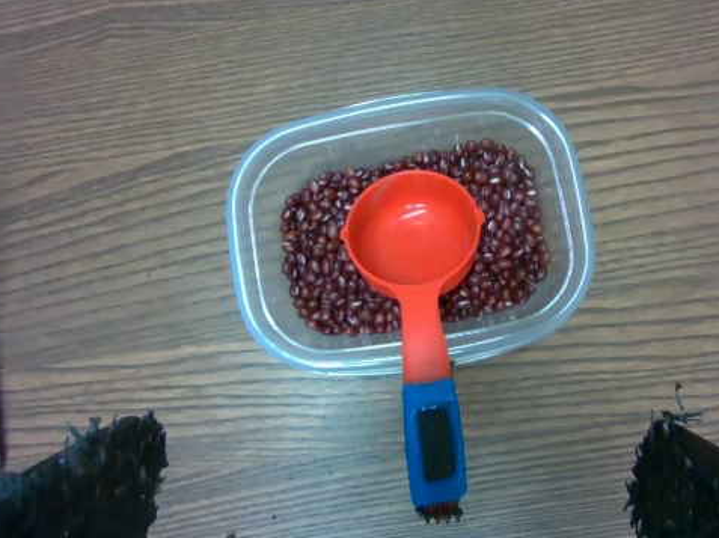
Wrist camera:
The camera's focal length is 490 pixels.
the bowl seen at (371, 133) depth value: 0.229 meters
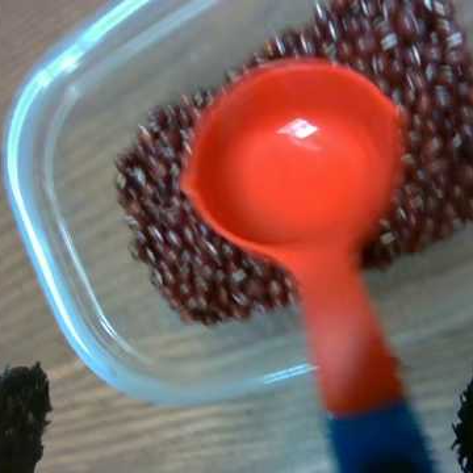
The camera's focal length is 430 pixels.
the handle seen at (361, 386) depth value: 0.102 meters
